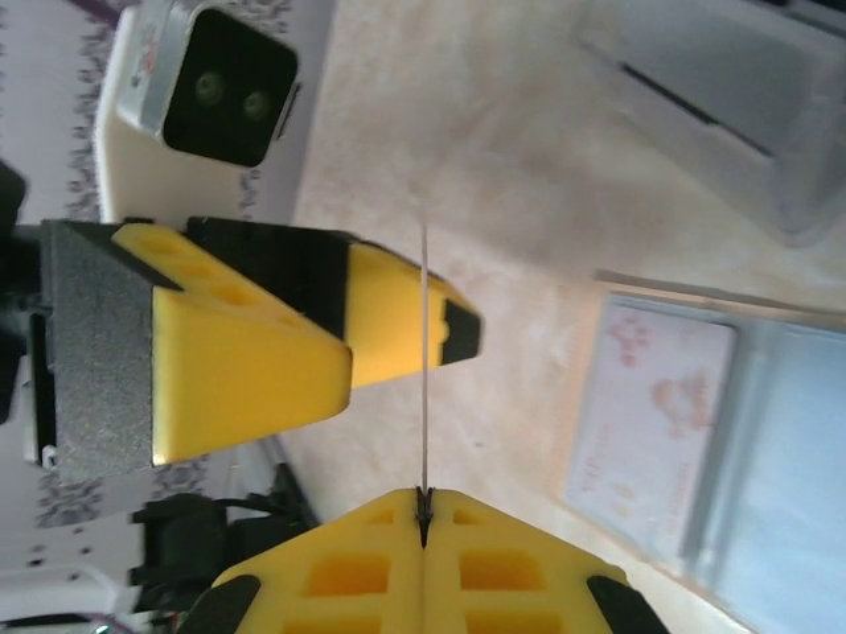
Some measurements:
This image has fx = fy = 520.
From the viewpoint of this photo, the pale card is 19.9 centimeters away.
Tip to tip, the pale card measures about 8.9 centimeters.
